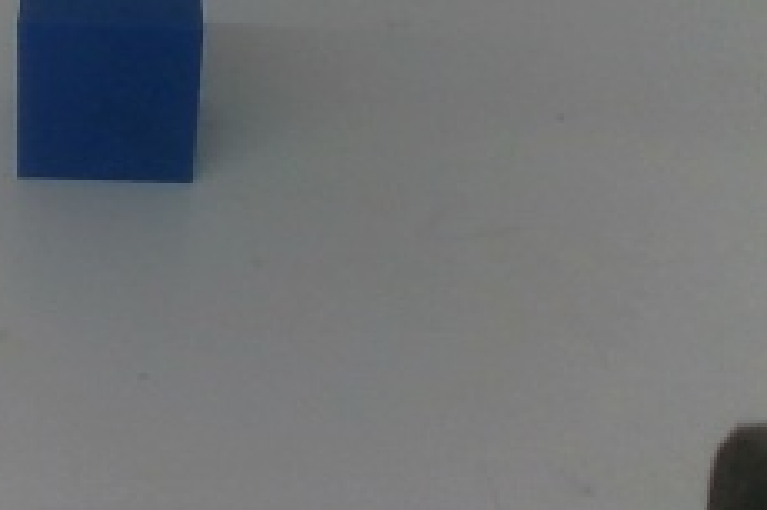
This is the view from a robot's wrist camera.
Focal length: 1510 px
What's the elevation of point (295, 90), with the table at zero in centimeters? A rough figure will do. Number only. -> 0
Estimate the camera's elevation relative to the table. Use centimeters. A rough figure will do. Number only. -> 24
